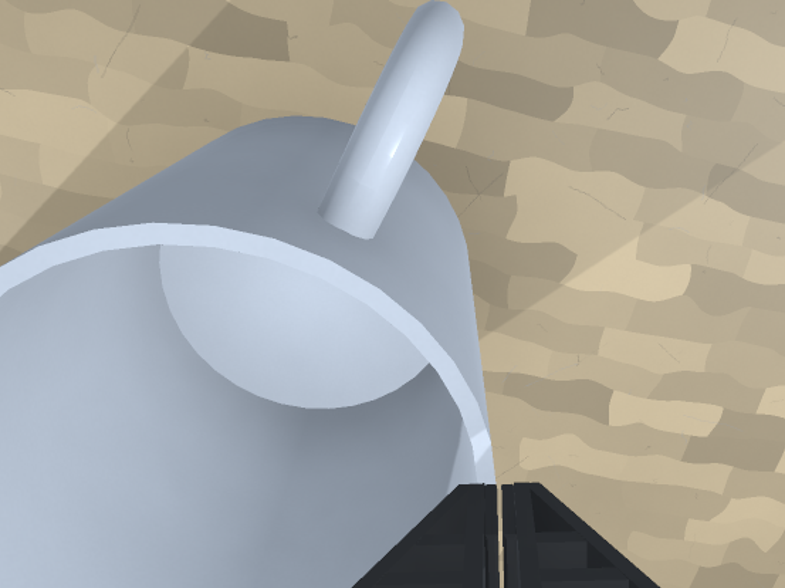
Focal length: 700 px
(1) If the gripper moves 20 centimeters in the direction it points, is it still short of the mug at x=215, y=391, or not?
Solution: nope
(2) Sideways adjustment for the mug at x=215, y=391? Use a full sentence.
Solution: Seen from the wrist camera, the mug at x=215, y=391 is offset from the fingertips by 8.1 centimeters left.
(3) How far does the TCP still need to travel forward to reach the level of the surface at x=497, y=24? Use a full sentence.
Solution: Moving straight along its axis, the tool tip reaches the level of the surface at x=497, y=24 after 9.4 centimeters.
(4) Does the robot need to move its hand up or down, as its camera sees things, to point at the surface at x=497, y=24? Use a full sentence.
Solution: In my own camera frame, to point at the surface at x=497, y=24 I have to go up.
